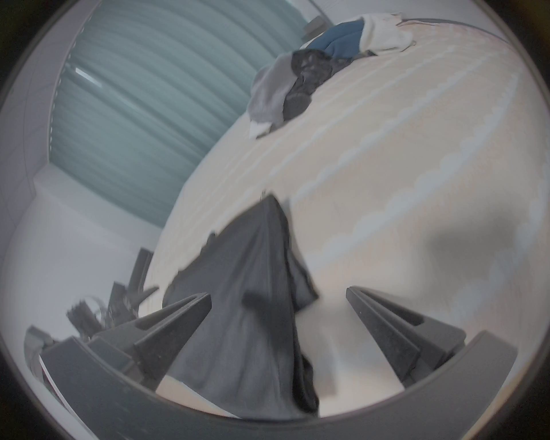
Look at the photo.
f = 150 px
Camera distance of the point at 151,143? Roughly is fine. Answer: 120 centimetres
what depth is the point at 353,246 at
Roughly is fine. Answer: 10 centimetres
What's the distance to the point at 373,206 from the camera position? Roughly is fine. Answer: 10 centimetres
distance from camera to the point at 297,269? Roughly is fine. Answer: 11 centimetres
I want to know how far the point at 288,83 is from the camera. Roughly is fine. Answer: 25 centimetres
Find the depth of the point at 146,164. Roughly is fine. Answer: 135 centimetres
